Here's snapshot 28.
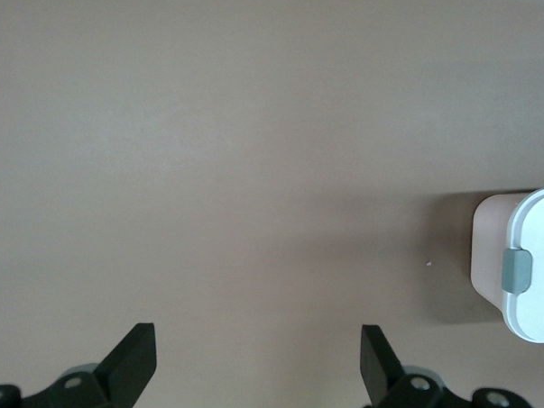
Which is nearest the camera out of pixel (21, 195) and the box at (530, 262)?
The box at (530, 262).
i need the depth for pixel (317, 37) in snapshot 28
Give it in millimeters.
Roughly 596 mm.
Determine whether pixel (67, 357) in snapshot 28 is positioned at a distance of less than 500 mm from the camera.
No.
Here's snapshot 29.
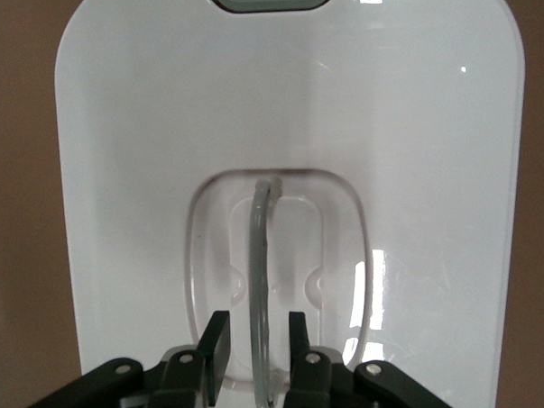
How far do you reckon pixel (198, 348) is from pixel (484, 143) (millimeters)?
Roughly 155 mm.
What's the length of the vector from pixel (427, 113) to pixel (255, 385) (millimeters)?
Roughly 151 mm.
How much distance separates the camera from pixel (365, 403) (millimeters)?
Roughly 102 mm.
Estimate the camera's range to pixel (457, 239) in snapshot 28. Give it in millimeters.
Roughly 644 mm.
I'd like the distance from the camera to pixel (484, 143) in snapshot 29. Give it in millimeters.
Roughly 162 mm.
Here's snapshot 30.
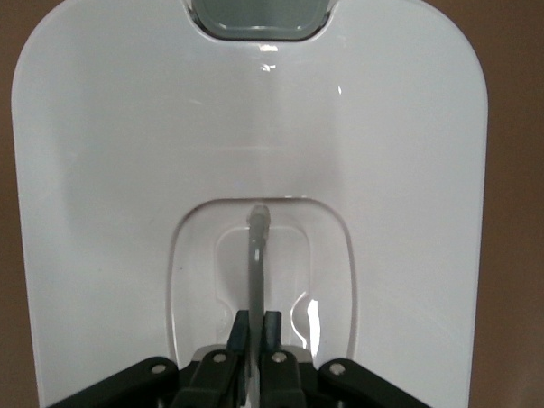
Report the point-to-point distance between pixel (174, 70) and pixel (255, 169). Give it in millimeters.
Roughly 59 mm.
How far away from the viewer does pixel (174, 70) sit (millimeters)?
Roughly 163 mm.
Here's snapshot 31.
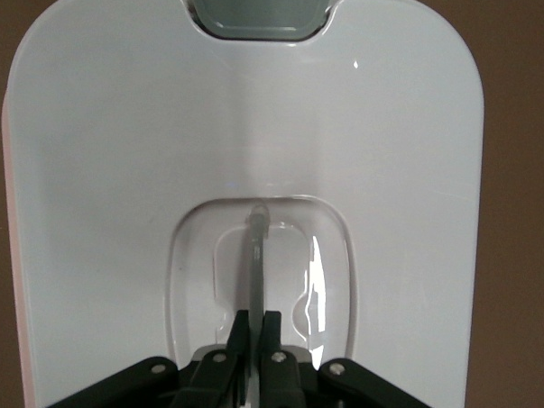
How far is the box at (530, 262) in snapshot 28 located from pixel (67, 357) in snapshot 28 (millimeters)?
Roughly 801 mm.
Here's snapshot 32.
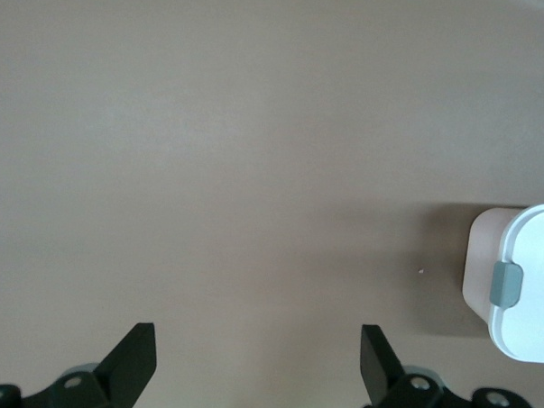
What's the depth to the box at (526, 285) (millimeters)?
Roughly 485 mm.
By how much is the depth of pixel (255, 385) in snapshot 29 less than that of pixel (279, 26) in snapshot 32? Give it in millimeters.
437 mm.
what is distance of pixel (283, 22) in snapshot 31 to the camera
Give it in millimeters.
Roughly 166 mm.
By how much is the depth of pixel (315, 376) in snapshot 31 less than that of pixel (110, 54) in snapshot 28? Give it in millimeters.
481 mm.
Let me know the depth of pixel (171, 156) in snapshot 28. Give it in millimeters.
Roughly 614 mm.
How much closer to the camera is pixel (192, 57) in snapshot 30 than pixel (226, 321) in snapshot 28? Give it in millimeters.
491 mm.
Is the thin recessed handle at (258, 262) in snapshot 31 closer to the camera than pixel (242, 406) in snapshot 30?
No.
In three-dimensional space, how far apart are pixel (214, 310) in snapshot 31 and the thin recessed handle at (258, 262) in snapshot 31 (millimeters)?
Roughly 38 mm.
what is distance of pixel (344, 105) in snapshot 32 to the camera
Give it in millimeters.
Roughly 611 mm.
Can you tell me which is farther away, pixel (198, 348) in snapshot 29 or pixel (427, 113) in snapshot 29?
Pixel (427, 113) in snapshot 29.
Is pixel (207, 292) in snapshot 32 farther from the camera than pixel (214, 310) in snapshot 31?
Yes.
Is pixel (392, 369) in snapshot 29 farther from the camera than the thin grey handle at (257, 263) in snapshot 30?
No.
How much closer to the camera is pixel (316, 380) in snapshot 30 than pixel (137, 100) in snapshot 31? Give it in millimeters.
58 mm.
